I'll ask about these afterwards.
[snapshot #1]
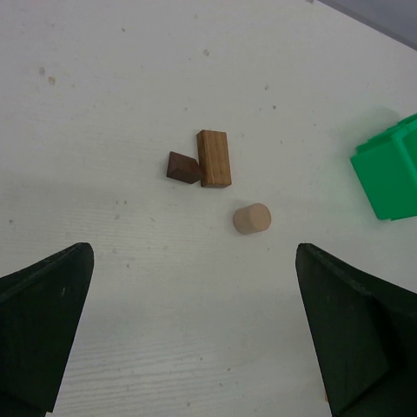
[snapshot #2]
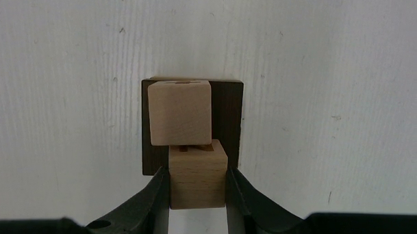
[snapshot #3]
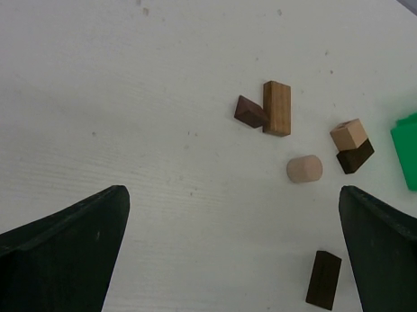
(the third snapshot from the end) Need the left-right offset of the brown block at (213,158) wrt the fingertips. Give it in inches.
Should be 0.5 inches to the right.
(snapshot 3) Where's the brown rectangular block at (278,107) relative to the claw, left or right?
For the brown rectangular block at (278,107), it's right.
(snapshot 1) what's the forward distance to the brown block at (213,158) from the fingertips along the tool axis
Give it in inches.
7.7 inches along the approach axis.
